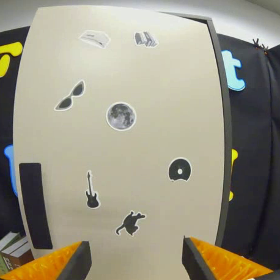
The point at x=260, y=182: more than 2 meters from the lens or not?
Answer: no
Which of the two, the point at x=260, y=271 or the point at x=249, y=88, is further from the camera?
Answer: The point at x=249, y=88 is further away.
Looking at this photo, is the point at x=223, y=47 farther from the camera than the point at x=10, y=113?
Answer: yes
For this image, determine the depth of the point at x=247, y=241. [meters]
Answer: 0.865 meters or so.
